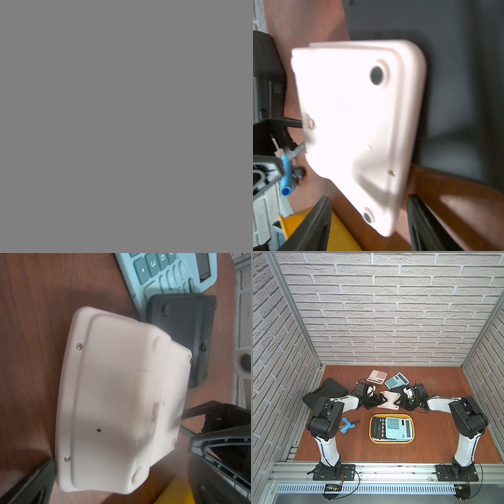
> Find the distance between the calculator at <361, 130> and the camera. Answer in a sentence.
Its depth is about 9.2 centimeters.
> What is the depth value of the spot at <324, 144>? Tell me briefly.
Close to 13.1 centimeters.
> From the camera's point of view, is the spot at <427, 28> or the spot at <260, 216> farther away? Tell me briefly.
Probably the spot at <260, 216>.
> If I'm looking through this camera, how far away is the spot at <483, 13>? Tell me briefly.
Estimated at 5.2 centimeters.
> Assess if the spot at <497, 235> is at a larger distance from the camera than the spot at <262, 61>.
Nope.
> please estimate depth for the spot at <300, 25>
Answer in a sentence.
It's roughly 21.7 centimeters from the lens.
> Between the spot at <260, 216> and the spot at <427, 28>, how far is it? Tell me briefly.
About 88.0 centimeters, straight-line.
> Kindly provide the distance between the calculator at <361, 130> and the spot at <483, 13>. Tell me briefly.
Estimated: 7.5 centimeters.
